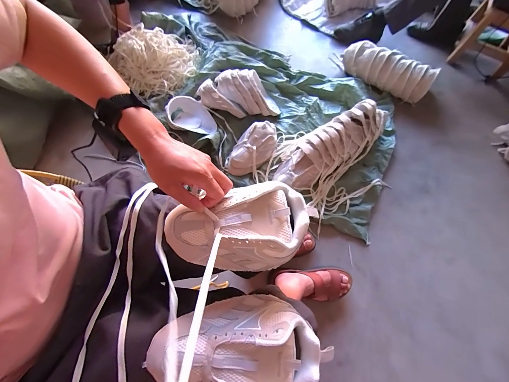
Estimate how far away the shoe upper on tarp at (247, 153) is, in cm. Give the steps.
Endpoints: (272, 123), (235, 175)
Physical span: about 26.0 cm
Span in pixels = sqrt((272 - 235)^2 + (175 - 123)^2) = 64 px
Focal length: about 230 px
Distance from the camera = focal length * physical span / span in pixels = 230 * 26.0 / 64 = 93.4 cm
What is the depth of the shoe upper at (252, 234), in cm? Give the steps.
Endpoints: (166, 241), (315, 210)
Physical span: about 23.6 cm
Span in pixels = sqrt((315 - 166)^2 + (241 - 210)^2) = 152 px
Distance from the camera = focal length * physical span / span in pixels = 230 * 23.6 / 152 = 35.7 cm
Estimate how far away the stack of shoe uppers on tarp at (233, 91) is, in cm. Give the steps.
Endpoints: (196, 92), (280, 112)
Physical span: about 37.7 cm
Span in pixels = sqrt((280 - 196)^2 + (112 - 92)^2) = 86 px
Distance from the camera = focal length * physical span / span in pixels = 230 * 37.7 / 86 = 100.8 cm
